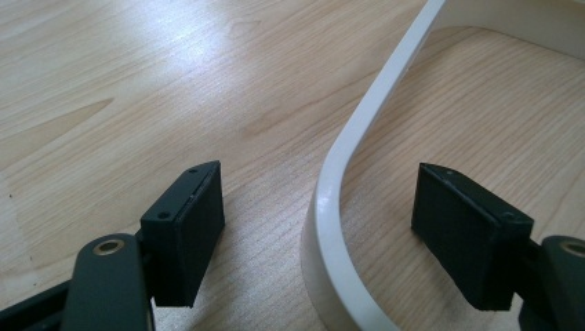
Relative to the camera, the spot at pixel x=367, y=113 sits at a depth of 3.7 inches.
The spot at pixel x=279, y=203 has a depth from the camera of 4.3 inches.
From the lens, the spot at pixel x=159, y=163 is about 4.6 inches away.
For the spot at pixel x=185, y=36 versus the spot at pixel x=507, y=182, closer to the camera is the spot at pixel x=507, y=182.
